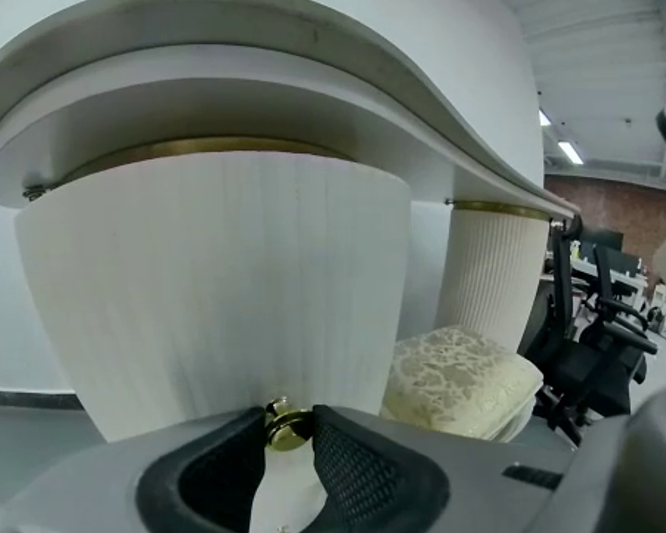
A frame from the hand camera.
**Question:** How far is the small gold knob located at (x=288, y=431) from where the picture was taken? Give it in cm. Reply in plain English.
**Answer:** That's 9 cm.

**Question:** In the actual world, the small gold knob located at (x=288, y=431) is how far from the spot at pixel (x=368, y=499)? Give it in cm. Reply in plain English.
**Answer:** I'd say 5 cm.

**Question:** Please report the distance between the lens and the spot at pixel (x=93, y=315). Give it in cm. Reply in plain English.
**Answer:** Close to 5 cm.

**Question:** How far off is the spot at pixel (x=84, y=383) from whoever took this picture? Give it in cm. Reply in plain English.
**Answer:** 6 cm from the camera.

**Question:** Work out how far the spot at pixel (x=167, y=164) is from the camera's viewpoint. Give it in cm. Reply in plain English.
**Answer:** About 6 cm from the camera.

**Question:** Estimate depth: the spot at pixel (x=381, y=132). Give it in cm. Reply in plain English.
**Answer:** 15 cm.

